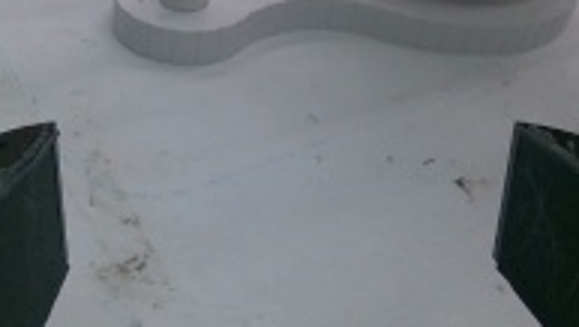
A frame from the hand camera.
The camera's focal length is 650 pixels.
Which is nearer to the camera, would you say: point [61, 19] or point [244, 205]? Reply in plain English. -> It looks like point [244, 205] is nearer.
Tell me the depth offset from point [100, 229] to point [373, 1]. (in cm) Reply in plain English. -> 10.4 cm farther.
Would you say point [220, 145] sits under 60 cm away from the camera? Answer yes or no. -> yes
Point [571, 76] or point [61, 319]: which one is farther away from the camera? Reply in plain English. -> It's point [571, 76].
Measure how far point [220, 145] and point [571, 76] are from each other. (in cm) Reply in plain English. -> Approximately 17.0 cm.
